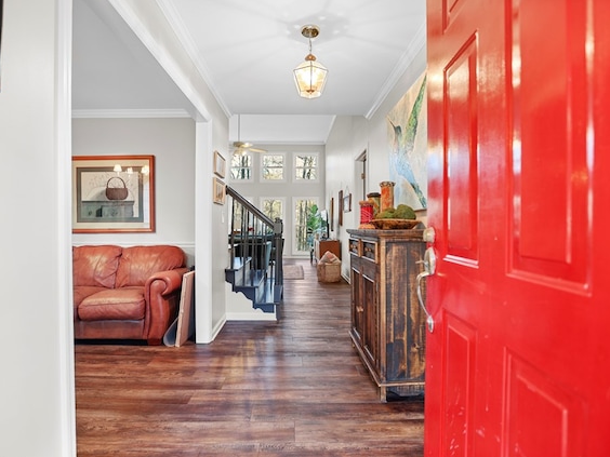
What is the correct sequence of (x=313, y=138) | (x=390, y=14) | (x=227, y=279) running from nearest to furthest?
(x=390, y=14)
(x=227, y=279)
(x=313, y=138)

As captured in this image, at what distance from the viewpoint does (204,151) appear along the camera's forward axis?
3.35 m

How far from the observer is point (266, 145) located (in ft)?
35.2

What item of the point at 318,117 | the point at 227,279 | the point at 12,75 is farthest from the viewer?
the point at 318,117

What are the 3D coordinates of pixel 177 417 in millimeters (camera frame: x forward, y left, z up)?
(2044, 772, -1148)

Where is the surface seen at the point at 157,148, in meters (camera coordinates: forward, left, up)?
(4.09, 1.79, 0.97)

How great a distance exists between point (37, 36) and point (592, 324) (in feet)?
5.50

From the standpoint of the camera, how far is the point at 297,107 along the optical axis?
3.97m

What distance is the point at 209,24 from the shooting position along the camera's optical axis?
92.7 inches

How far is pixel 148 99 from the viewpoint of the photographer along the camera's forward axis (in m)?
3.73

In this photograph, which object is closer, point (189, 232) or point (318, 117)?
point (189, 232)

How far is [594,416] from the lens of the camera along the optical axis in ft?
1.76

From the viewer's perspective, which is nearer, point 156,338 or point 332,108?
point 156,338

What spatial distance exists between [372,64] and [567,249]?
2802mm

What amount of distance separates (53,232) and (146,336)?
236 cm

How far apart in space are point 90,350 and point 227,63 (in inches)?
114

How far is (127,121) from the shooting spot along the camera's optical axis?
408cm

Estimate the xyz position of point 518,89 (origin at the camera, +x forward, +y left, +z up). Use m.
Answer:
(0.71, -0.45, 0.29)

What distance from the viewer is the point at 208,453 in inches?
67.8

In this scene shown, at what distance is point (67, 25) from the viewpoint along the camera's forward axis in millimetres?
1263

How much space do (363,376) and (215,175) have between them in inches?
93.6

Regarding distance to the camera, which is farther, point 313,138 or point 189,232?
point 313,138

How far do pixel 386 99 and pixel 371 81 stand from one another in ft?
1.15
